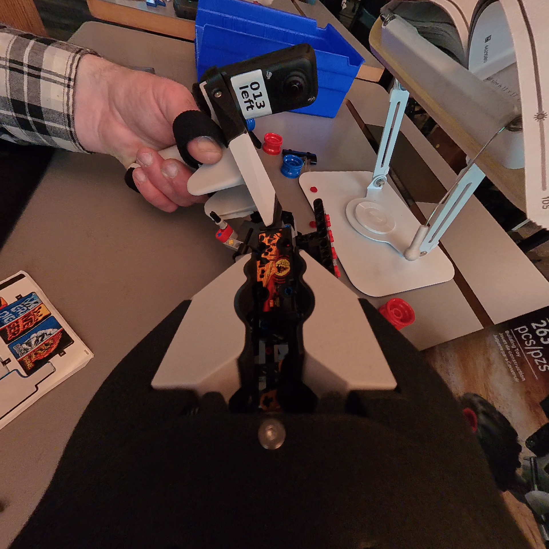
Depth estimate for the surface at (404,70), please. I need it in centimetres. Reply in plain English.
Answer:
The surface at (404,70) sits 21.8 centimetres from the camera.
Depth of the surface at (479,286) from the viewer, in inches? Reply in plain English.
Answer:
The depth of the surface at (479,286) is 12.3 inches.
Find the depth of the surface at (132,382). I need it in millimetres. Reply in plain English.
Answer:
From the lens, the surface at (132,382) is about 63 millimetres away.
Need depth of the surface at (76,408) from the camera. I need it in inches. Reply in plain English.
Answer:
The surface at (76,408) lies at roughly 6.4 inches from the camera.
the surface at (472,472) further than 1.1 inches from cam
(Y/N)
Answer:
Y
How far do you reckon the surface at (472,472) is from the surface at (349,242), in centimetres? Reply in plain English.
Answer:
The estimated distance from the surface at (349,242) to the surface at (472,472) is 27.5 centimetres.
